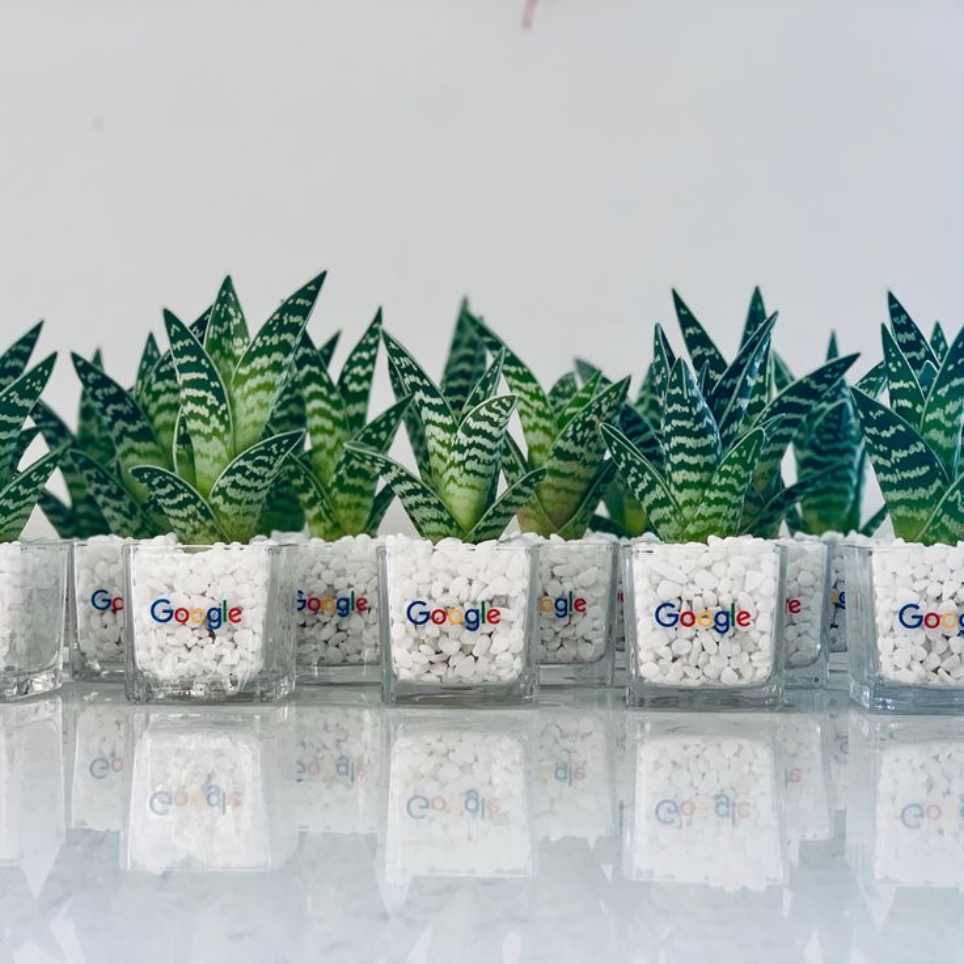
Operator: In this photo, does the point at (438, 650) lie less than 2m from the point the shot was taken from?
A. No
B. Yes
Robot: B. Yes
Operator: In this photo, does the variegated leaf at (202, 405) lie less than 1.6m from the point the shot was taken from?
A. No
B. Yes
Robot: B. Yes
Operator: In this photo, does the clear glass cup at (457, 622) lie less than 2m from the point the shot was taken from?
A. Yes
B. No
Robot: A. Yes
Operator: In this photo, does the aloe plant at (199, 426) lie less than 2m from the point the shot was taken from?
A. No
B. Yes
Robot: B. Yes
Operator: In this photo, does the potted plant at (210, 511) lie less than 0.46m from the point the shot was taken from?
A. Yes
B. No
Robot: B. No
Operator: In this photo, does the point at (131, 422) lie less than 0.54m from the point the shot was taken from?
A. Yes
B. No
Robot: B. No
